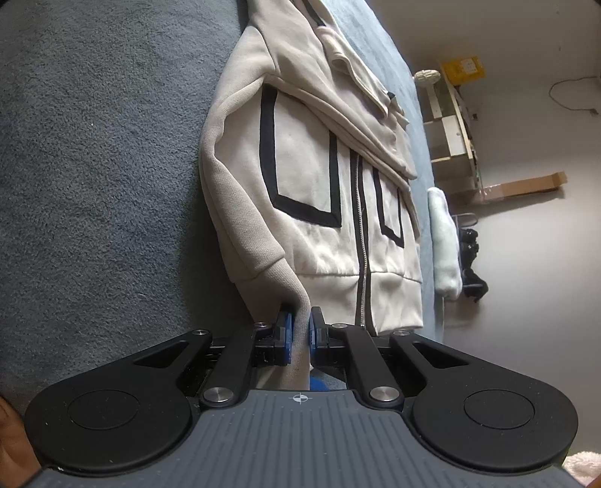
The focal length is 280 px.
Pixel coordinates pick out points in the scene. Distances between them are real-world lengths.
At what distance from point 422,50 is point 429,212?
1.456 m

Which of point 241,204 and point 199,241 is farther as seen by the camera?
point 199,241

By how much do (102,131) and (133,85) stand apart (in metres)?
0.039

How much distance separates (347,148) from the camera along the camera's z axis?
336 mm

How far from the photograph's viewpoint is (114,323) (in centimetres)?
12.1

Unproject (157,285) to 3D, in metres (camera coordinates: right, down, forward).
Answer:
(-0.082, 0.022, 0.146)

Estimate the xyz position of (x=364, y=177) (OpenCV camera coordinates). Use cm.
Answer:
(8.7, -9.6, 37.0)

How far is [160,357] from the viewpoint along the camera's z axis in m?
0.077

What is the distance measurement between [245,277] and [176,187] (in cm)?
7.1

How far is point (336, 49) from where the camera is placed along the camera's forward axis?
0.299 metres

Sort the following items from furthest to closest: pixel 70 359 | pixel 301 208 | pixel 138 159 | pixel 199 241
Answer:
pixel 301 208
pixel 199 241
pixel 138 159
pixel 70 359

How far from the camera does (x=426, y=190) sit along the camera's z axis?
2.393 feet

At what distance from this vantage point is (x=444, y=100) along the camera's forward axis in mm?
1428

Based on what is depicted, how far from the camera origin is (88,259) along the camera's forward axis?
112 millimetres

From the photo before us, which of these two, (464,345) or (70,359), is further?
(464,345)

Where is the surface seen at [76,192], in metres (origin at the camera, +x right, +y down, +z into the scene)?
(-0.113, -0.028, 0.107)

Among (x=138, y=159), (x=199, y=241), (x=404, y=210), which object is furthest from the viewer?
(x=404, y=210)

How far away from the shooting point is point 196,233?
0.169m

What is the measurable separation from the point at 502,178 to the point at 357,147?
5.915ft

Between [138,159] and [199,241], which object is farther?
[199,241]

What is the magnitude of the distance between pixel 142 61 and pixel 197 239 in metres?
0.128

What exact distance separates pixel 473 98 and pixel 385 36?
1.428m

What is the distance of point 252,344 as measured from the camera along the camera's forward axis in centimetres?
8.8
